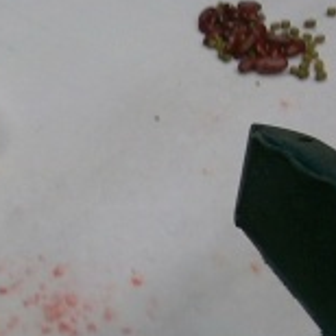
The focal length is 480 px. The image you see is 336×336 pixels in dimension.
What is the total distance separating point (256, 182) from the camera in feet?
0.31

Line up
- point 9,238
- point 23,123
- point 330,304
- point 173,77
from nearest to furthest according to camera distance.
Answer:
point 330,304 < point 9,238 < point 23,123 < point 173,77

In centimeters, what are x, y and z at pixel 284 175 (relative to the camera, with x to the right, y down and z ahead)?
(1.9, 0.1, 8.9)

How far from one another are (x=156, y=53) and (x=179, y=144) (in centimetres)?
8.0

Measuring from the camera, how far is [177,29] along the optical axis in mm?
314

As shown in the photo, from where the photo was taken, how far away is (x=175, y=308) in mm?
182

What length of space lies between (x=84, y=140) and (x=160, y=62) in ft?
0.25

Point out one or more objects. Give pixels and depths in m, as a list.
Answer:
- small green beans [308,53]: 0.290 m

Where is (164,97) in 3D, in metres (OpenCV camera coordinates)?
(-0.003, -0.039, 0.268)

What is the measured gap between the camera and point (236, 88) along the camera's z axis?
272 mm

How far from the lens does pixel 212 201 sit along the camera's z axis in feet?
0.72

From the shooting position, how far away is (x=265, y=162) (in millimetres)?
93

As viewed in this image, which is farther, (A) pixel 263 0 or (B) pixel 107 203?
(A) pixel 263 0

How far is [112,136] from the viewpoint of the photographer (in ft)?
0.81

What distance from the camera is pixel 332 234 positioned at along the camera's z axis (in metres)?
0.08

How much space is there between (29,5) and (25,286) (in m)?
0.24

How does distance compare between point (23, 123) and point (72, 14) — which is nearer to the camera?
point (23, 123)
